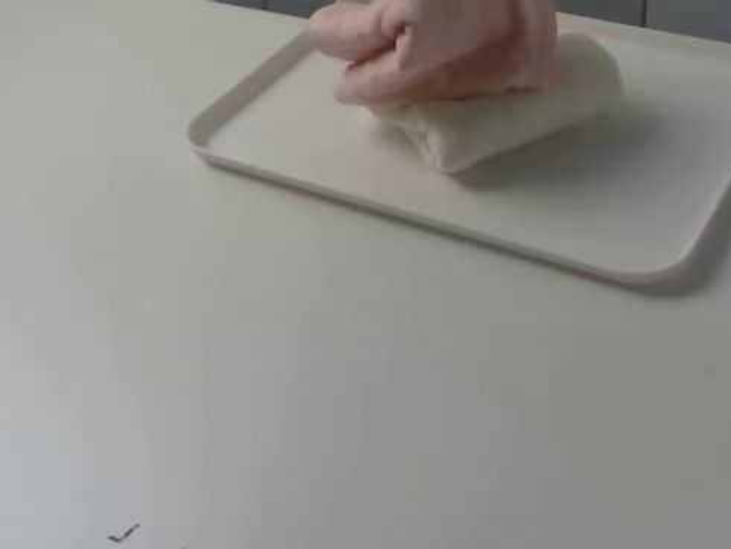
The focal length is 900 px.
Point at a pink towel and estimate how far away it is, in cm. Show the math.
Pixel: (411, 51)
Endpoints: (323, 53), (553, 53)
Apparent size = 553 - 323 = 230 px
True size ≈ 13.7 cm
Depth = focal length × true size / apparent size = 900 × 13.7 / 230 = 53.6 cm
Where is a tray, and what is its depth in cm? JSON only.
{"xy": [615, 198], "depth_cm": 57.8}
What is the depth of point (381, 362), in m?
0.49
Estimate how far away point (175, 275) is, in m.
0.56
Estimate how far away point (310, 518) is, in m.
0.43
